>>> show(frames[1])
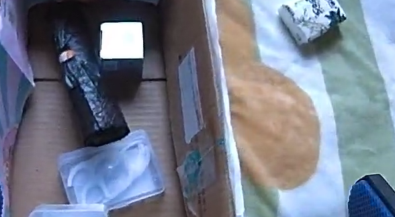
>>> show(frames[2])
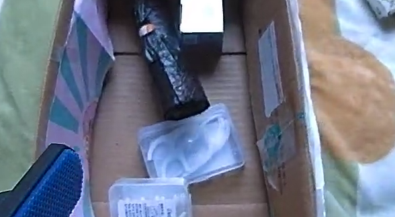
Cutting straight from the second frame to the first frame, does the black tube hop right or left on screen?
Left
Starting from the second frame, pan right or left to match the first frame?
Right
